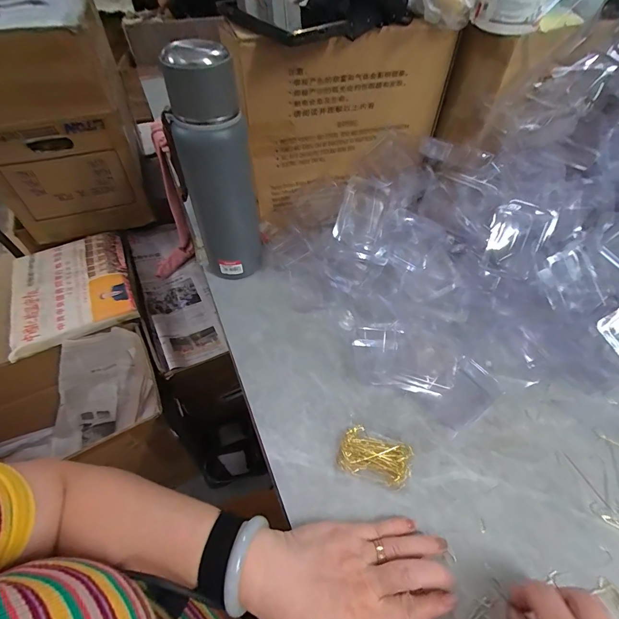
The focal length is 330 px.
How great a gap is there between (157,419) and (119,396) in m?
0.401

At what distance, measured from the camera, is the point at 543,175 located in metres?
0.429

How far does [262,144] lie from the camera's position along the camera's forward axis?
452 millimetres

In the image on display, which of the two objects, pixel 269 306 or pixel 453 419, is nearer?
pixel 453 419

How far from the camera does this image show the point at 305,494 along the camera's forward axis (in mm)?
328

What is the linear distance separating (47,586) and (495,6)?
64.8 cm

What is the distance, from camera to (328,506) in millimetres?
323

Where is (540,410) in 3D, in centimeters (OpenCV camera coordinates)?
(26.9, 11.8, 39.0)

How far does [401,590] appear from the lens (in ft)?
0.865

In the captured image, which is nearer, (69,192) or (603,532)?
(603,532)

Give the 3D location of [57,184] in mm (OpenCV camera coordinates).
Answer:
(-670, -331, 890)

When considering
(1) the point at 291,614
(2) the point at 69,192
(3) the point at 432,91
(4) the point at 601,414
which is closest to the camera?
(1) the point at 291,614

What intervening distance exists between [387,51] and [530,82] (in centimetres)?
18.8

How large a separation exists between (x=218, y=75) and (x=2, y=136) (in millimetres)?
745

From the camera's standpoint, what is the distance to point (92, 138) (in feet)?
2.728

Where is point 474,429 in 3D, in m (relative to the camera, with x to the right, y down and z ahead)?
(0.184, 0.134, 0.373)

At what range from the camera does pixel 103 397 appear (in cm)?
100.4

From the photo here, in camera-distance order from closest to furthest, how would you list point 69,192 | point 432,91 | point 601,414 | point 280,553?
point 280,553 → point 601,414 → point 432,91 → point 69,192

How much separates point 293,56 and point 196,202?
8.77 inches

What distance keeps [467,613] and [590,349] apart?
1.072ft

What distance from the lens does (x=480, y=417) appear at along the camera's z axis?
38.2 cm

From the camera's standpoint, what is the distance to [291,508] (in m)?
0.320

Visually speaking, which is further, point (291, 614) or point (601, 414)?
point (601, 414)
